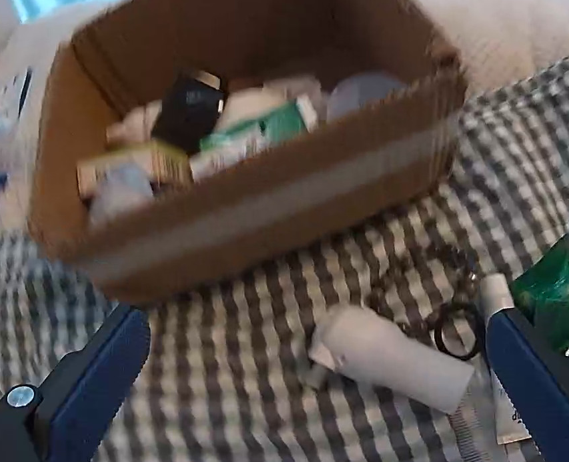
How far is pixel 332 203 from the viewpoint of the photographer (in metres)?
0.257

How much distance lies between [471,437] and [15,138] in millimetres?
564

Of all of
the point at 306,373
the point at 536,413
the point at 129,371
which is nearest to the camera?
the point at 536,413

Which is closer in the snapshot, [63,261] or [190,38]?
[63,261]

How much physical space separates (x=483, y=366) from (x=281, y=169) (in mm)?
177

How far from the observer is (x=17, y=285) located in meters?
0.330

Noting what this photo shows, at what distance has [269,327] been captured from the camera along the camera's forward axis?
10.85 inches

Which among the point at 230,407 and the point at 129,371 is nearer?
the point at 129,371

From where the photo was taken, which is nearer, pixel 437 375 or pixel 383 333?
pixel 437 375

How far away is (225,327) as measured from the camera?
0.931ft

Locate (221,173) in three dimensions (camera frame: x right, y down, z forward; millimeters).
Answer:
(-31, -28, 199)

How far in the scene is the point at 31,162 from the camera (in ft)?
1.410

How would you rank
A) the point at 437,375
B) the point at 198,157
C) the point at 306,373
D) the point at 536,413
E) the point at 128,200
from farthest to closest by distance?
the point at 198,157 > the point at 306,373 > the point at 128,200 > the point at 437,375 > the point at 536,413

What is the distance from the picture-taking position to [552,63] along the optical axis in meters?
0.301

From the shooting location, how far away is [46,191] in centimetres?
23.8

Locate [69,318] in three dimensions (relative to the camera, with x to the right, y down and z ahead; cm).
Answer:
(-18.7, 7.9, 31.7)

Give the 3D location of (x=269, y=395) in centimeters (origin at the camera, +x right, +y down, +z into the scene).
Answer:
(-1.1, 10.5, 24.8)

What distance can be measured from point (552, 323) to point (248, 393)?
19.6cm

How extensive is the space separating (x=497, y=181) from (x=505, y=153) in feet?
0.084

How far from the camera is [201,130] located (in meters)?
0.313

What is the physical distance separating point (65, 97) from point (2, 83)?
0.502 metres

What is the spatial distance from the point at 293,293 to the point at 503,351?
0.202 m

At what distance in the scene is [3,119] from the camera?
0.537m
